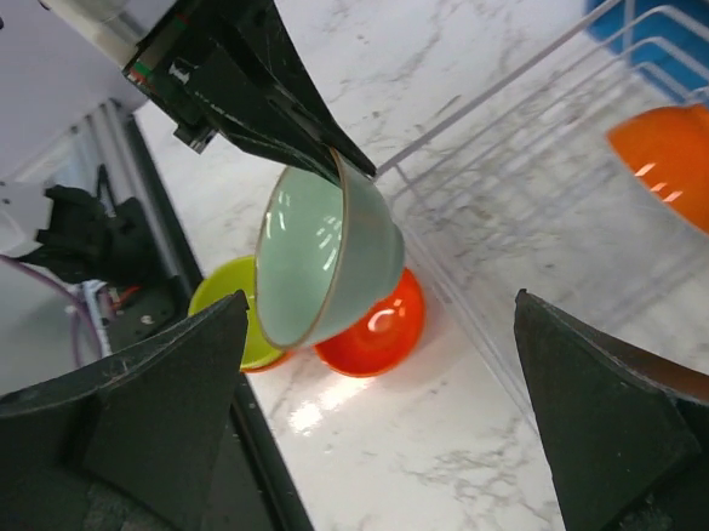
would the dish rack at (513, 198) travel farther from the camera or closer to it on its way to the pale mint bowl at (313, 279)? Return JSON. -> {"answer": "closer"}
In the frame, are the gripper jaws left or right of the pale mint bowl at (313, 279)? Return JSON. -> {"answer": "right"}
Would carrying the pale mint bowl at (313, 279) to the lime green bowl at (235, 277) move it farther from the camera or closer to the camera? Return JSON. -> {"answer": "farther"}
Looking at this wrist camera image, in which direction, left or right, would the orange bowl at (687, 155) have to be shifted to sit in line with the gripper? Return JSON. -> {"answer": "left"}
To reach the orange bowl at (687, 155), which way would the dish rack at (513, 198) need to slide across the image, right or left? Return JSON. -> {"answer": "right"}
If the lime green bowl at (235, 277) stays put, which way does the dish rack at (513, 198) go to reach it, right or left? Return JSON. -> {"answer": "left"}
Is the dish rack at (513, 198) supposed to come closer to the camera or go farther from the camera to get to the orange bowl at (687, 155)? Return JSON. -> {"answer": "closer"}
